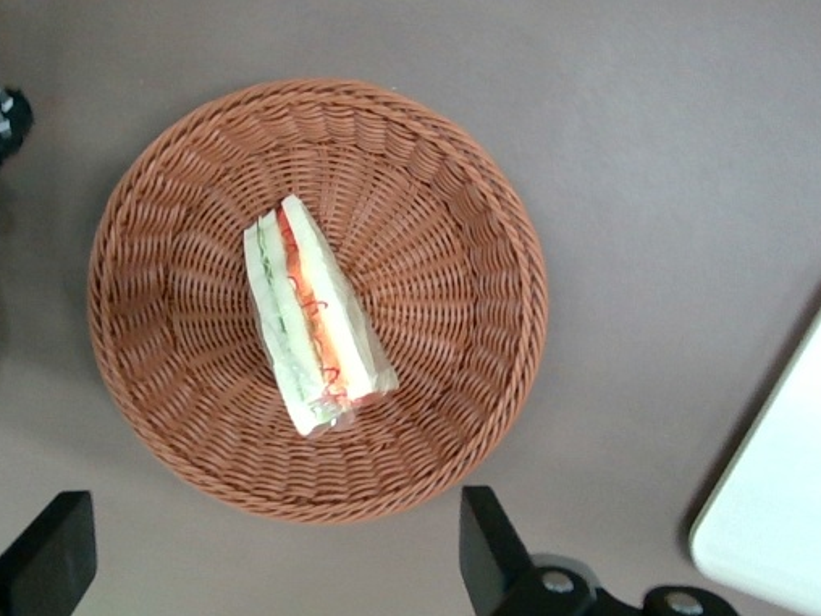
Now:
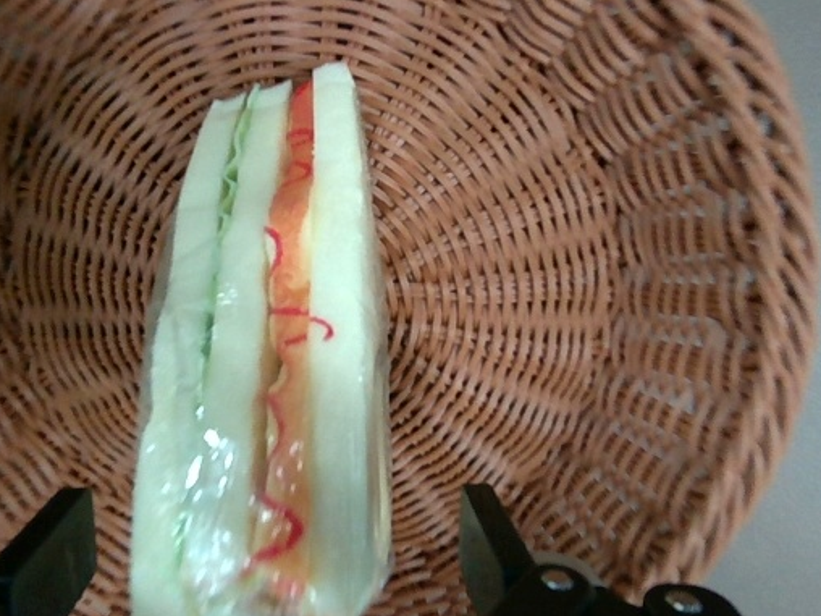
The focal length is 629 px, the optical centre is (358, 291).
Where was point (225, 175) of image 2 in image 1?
[263, 262]
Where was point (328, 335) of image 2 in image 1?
[326, 306]
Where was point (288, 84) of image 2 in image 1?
[273, 213]
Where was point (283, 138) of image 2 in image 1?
[280, 235]
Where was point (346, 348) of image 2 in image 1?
[334, 308]
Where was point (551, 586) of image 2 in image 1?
on the gripper
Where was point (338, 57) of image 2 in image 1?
[289, 188]
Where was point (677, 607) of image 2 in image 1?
on the gripper
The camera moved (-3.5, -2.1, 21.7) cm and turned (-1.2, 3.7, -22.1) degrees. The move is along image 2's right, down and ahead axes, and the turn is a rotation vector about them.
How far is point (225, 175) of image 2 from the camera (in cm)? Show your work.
In image 1: (263, 262)
Lens distortion: small
With the camera's turn undone = (263, 262) rotated by (1.2, -3.7, 22.1) degrees = (243, 207)
Shift in y = 207 - 175 = 32 px
Pixels from centre = 207 - 291 = -84 px
Depth = (focal length * move down - pixels from centre * move ahead) / shift = (629 * (-2.1) - (-84) * 21.7) / 32 = (-1320.9 - (-1822.8)) / 32 = 501.9 / 32 = 15.7 cm
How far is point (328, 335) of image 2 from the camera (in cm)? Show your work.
In image 1: (326, 306)
Lens distortion: small
With the camera's turn undone = (326, 306) rotated by (1.2, -3.7, 22.1) degrees = (285, 272)
Shift in y = 272 - 335 = -63 px
Pixels from centre = 272 - 291 = -19 px
Depth = (focal length * move down - pixels from centre * move ahead) / shift = (629 * (-2.1) - (-19) * 21.7) / (-63) = (-1320.9 - (-412.3)) / (-63) = -908.6 / (-63) = 14.4 cm
